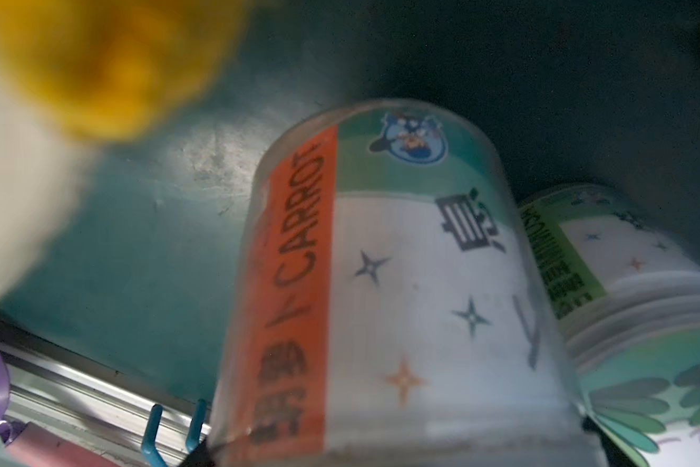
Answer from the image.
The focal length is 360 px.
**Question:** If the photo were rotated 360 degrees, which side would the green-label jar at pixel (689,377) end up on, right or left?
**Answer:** right

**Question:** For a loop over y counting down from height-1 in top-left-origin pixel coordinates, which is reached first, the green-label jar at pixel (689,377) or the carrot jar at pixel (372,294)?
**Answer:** the green-label jar

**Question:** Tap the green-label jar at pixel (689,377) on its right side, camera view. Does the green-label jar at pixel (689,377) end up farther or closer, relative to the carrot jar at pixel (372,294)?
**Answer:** closer

